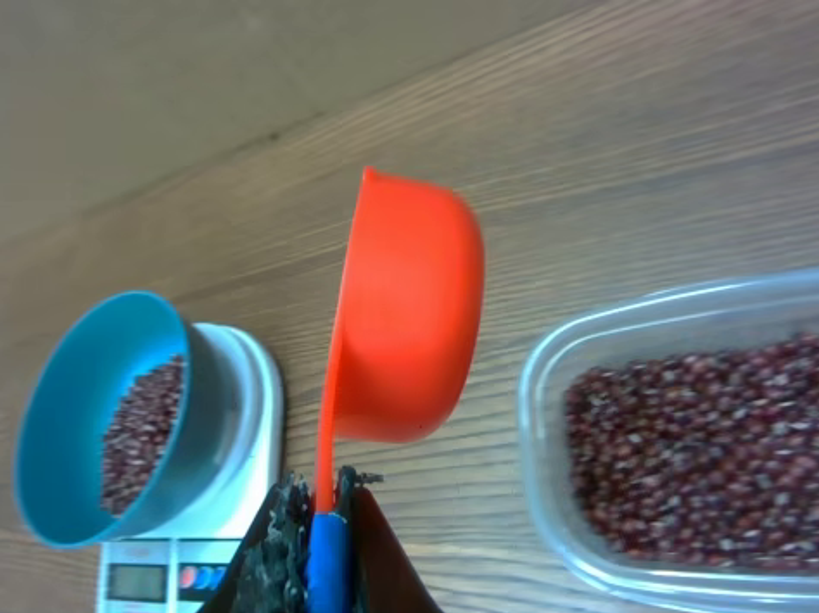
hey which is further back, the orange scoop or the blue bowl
The blue bowl
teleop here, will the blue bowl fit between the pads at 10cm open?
No
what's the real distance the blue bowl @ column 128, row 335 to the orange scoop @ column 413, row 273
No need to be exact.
Roughly 37cm
